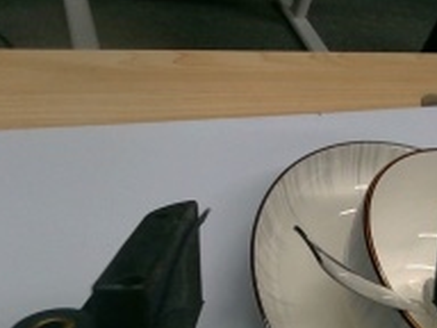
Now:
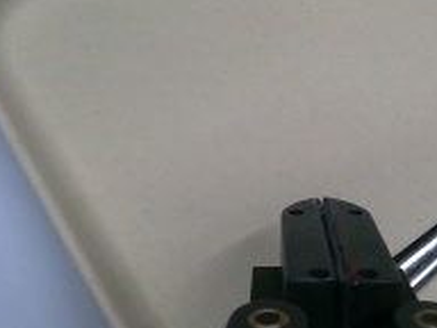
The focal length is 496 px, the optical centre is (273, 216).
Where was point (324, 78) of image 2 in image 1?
out of view
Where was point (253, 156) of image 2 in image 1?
out of view
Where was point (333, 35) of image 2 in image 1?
out of view
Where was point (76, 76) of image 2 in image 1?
out of view
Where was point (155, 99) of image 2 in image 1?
out of view
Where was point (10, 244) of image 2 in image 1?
out of view
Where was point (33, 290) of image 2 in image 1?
out of view
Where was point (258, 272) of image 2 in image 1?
on the gripper
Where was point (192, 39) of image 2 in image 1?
out of view
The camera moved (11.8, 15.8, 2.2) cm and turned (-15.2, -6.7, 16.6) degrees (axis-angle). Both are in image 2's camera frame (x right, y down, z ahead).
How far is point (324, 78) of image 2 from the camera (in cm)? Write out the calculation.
Same point in image 1: out of view, so can't triangulate
Depth ≈ 14.0 cm
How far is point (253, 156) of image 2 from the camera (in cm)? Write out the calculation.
Same point in image 1: out of view, so can't triangulate
Depth ≈ 12.9 cm
